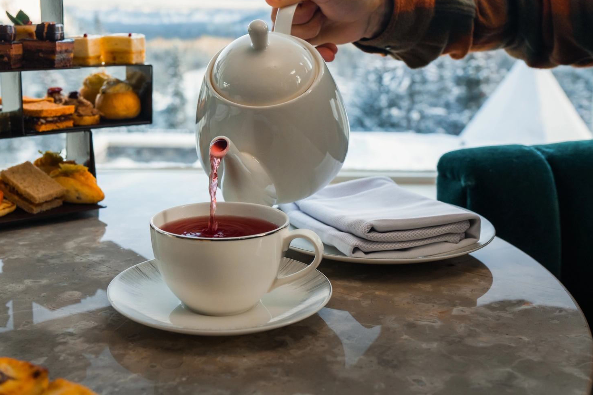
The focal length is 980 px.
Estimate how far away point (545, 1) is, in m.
1.124
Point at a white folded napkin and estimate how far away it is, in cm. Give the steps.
Pixel: (383, 220)
Opposite edges: (279, 207), (479, 232)
Size in the image = sqrt((479 - 279)^2 + (232 - 207)^2) = 202 px
Physical size ≈ 17.2 cm
Distance from the camera = focal length * physical size / size in the image = 980 * 17.2 / 202 = 83.4 cm
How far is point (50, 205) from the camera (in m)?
0.967
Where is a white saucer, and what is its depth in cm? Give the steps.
Pixel: (175, 317)
Opposite edges: (110, 301), (325, 303)
Size in the image = sqrt((325 - 110)^2 + (303 - 301)^2) = 215 px
Physical size ≈ 15.5 cm
Distance from the camera = focal length * physical size / size in the image = 980 * 15.5 / 215 = 70.7 cm
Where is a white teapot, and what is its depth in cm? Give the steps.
Pixel: (272, 117)
Opposite edges: (261, 21), (281, 202)
Size in the image = sqrt((281 - 261)^2 + (202 - 21)^2) = 182 px
Physical size ≈ 14.1 cm
Distance from the camera = focal length * physical size / size in the image = 980 * 14.1 / 182 = 75.9 cm
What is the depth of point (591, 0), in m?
1.084
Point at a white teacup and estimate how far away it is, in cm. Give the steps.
Pixel: (227, 259)
Opposite edges: (159, 262), (321, 255)
Size in the image = sqrt((321 - 159)^2 + (262 - 255)^2) = 162 px
Physical size ≈ 11.3 cm
Distance from the camera = focal length * physical size / size in the image = 980 * 11.3 / 162 = 68.4 cm
